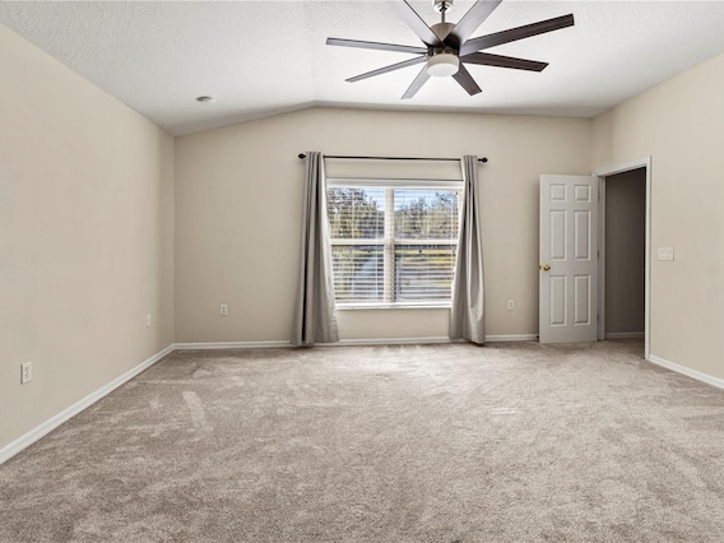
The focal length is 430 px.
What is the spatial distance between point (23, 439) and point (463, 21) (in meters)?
3.41

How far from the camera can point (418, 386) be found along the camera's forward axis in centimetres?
358

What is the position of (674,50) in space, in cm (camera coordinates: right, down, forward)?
(250, -177, 344)

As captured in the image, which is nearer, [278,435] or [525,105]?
[278,435]

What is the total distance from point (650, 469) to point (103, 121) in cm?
431

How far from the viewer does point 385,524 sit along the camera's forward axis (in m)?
1.76

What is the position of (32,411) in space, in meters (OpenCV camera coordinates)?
(-1.95, 0.83, 2.59)

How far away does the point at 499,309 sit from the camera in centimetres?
529

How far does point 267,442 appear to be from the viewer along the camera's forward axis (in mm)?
2532

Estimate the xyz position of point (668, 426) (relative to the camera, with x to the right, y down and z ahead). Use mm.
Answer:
(1929, 974, 2705)

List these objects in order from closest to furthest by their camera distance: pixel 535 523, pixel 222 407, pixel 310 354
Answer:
pixel 535 523 < pixel 222 407 < pixel 310 354

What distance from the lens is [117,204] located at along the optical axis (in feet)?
12.1

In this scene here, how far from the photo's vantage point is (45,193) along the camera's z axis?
8.92 ft

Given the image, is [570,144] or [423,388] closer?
[423,388]

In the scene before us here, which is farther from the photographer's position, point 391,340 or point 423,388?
point 391,340

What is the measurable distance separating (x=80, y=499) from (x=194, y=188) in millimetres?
3637

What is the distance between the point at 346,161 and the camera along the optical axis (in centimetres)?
509

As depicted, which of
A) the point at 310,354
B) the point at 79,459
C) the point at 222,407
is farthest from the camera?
the point at 310,354

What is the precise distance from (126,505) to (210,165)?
12.6 ft

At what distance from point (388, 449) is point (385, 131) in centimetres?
376

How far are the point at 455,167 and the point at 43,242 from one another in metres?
4.12

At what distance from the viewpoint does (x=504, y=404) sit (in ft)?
10.3

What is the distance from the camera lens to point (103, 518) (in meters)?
1.81
